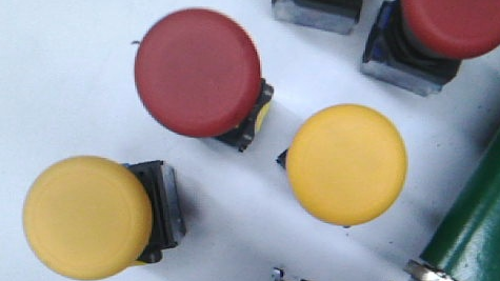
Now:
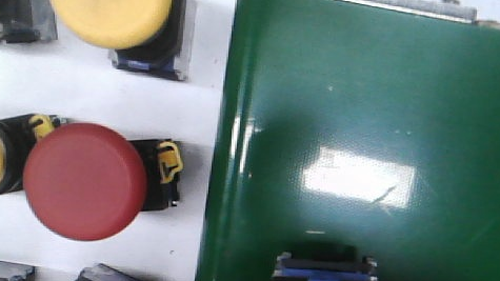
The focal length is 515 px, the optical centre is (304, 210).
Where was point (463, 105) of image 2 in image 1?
out of view
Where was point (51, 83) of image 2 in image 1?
out of view
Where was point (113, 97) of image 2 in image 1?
out of view
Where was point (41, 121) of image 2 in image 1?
out of view
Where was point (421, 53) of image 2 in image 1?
out of view
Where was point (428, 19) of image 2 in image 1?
out of view
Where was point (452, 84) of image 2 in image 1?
out of view
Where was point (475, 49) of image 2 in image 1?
out of view
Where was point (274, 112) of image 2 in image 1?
out of view
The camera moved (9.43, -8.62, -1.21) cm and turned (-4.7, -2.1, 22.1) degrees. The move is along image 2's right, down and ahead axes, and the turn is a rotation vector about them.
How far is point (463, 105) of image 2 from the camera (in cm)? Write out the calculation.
Match in image 1: out of view, so can't triangulate
Depth by eye ≈ 17.3 cm
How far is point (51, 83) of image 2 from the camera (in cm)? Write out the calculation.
Match in image 1: out of view, so can't triangulate
Depth by eye ≈ 23.1 cm
